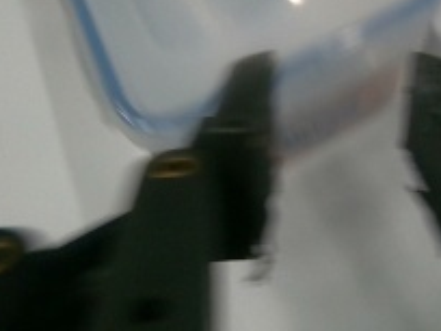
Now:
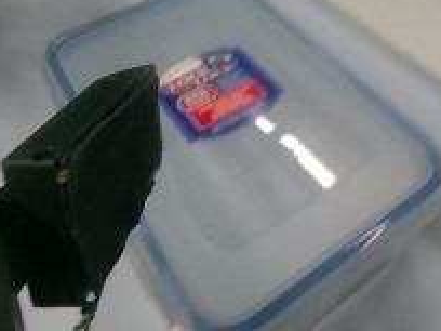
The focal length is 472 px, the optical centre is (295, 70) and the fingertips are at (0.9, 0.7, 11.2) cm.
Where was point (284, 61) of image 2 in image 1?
out of view
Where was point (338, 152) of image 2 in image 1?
out of view
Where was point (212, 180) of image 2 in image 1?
out of view
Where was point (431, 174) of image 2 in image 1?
out of view
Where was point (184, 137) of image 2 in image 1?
out of view
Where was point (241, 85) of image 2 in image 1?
out of view
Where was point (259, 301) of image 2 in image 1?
[201, 97]
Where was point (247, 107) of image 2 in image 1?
out of view
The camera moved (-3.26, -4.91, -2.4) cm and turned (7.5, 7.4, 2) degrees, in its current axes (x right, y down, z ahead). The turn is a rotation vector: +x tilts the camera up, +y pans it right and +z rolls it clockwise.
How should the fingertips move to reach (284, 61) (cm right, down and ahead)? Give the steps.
In image 1: out of view, so can't triangulate
Depth ≈ 23.8 cm
Right of the camera = (x - centre x) × depth / focal length = (284 - 295) × 23.8 / 472 = -0.6 cm
Down from the camera = (y - centre y) × depth / focal length = (61 - 70) × 23.8 / 472 = -0.5 cm
From the fingertips = (right, down, depth) - fingertips = (-0.6, -0.5, 23.8) - (0.9, 0.7, 11.2) = (-1.5, -1.2, 12.6) cm
If I closed now, would that point be between the fingertips? no
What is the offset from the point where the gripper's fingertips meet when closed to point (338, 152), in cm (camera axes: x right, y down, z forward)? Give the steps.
In image 1: out of view, so can't triangulate
Depth ≈ 19.9 cm
Right of the camera = (x - centre x) × depth / focal length = (338 - 295) × 19.9 / 472 = 1.8 cm
Down from the camera = (y - centre y) × depth / focal length = (152 - 70) × 19.9 / 472 = 3.5 cm
From the fingertips = (right, down, depth) - fingertips = (1.8, 3.5, 19.9) - (0.9, 0.7, 11.2) = (0.9, 2.8, 8.7) cm
If I closed now, would that point be between the fingertips? no
